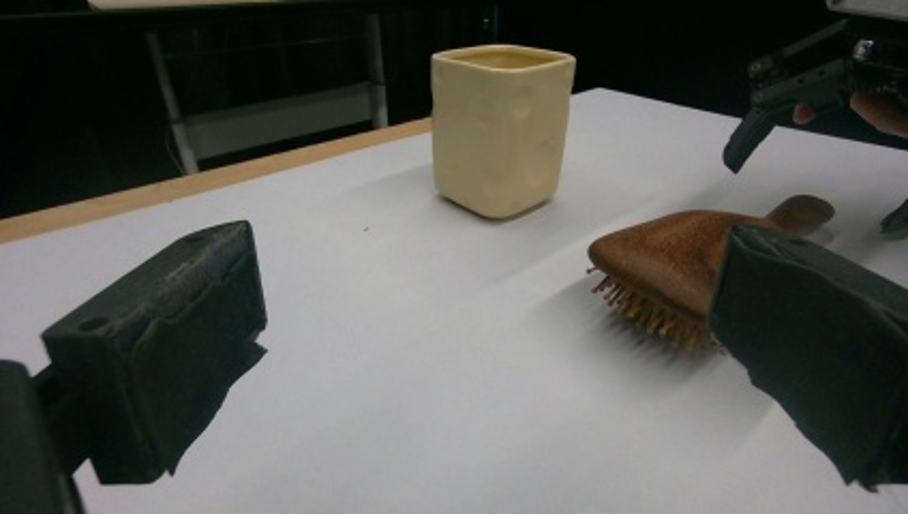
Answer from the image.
How wide must the gripper open to fit around the cup? Answer in inches. 3.8
Which one is more distant from the lens: the brush handle or the wooden hairbrush? brush handle
Estimate the true distance between the brush handle near (806, 210) and the wooden hairbrush near (656, 258). Answer in inches. 7.3
